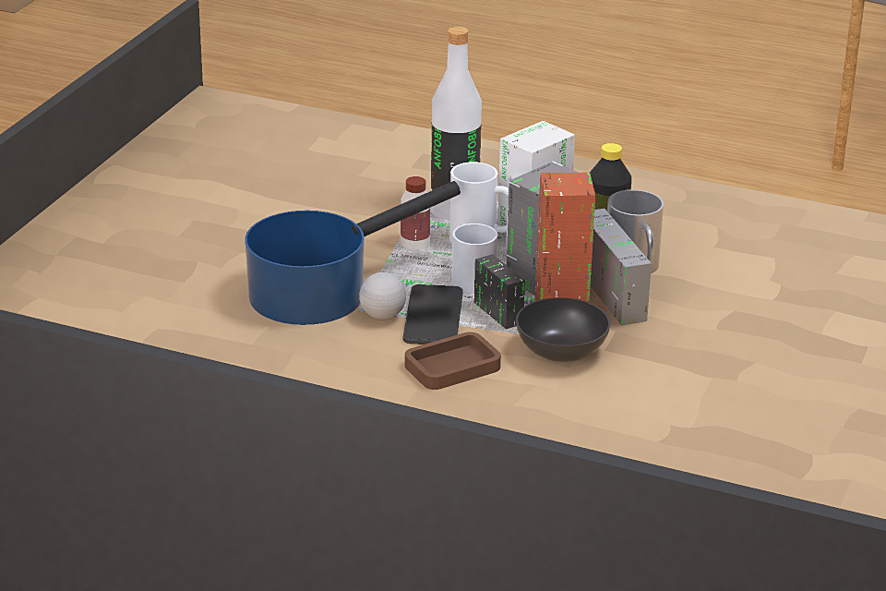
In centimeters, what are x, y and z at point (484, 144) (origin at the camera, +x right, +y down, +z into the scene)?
(7.0, -25.2, 336.2)

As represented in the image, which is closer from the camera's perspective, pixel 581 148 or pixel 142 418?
pixel 142 418

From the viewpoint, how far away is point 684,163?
4.77m

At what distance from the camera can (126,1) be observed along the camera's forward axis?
5.59m

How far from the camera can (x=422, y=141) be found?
3.37m

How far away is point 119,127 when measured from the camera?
10.862ft

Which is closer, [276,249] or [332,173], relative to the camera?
[276,249]

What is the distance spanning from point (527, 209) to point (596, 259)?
0.13 meters

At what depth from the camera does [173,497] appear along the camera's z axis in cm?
242.6

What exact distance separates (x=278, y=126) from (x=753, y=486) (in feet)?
4.03

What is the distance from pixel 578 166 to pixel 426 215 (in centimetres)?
37.7

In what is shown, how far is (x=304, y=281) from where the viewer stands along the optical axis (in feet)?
9.23

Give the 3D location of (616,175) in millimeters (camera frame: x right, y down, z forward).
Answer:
(259, -178, 2997)

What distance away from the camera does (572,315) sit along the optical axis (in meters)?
2.83

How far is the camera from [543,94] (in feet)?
16.71

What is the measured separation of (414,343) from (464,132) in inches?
15.94

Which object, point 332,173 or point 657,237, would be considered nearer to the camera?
point 657,237
